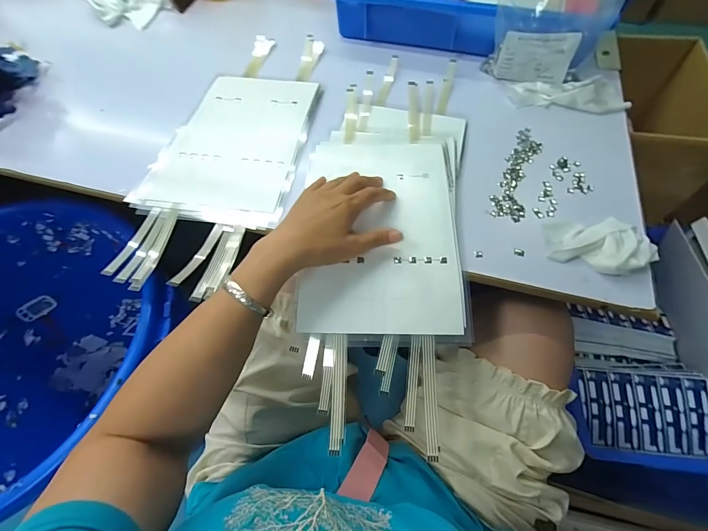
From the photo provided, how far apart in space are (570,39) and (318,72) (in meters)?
0.360

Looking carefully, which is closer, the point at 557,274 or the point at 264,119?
the point at 557,274

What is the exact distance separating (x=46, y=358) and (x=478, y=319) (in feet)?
3.284

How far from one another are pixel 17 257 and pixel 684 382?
1333 millimetres

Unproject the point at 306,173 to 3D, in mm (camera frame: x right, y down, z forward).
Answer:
(-61, -118, 437)

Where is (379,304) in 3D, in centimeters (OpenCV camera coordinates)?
(2.7, 4.1, 35.5)

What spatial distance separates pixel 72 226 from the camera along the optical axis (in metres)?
0.675

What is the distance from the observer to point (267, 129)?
47.4 cm

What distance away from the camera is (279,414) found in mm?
407

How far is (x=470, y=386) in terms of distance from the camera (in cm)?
39.7

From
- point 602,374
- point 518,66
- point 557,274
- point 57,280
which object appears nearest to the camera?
point 557,274

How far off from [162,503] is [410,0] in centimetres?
69.0

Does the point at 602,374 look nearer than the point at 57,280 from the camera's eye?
Yes

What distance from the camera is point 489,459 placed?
36.2cm

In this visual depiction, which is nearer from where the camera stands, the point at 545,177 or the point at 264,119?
the point at 545,177

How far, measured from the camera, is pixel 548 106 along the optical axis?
1.600 ft

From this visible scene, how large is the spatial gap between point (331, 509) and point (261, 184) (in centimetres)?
35.3

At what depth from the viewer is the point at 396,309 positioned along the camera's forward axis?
35.3 cm

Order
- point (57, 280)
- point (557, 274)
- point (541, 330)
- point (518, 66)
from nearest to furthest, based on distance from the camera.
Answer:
point (557, 274) → point (541, 330) → point (518, 66) → point (57, 280)

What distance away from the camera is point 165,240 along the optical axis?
15.70 inches

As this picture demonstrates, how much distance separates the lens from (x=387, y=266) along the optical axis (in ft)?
1.215

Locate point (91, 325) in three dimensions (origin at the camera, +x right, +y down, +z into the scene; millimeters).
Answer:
(-697, 160, 896)

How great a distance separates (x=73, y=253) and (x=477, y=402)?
2.833ft
